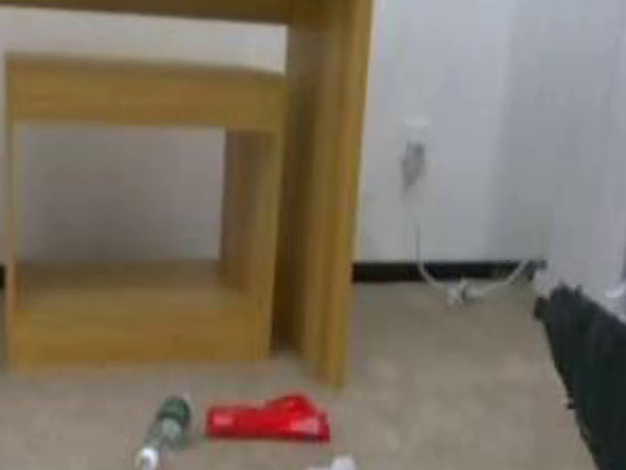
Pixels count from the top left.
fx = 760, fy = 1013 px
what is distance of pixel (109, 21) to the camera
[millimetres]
1936 millimetres
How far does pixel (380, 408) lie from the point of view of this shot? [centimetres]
154.5 centimetres
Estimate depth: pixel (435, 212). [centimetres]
238.5 centimetres
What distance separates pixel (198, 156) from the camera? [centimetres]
205.4 centimetres
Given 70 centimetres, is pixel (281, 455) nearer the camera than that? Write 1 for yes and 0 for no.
0
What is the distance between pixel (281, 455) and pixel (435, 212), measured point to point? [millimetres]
1197 millimetres
